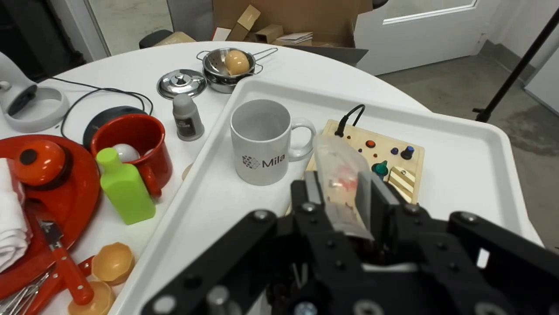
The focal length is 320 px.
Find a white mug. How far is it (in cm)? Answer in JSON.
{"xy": [262, 144], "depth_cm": 39.6}
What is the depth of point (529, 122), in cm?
203.0
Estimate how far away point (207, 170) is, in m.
0.48
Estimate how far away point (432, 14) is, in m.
2.06
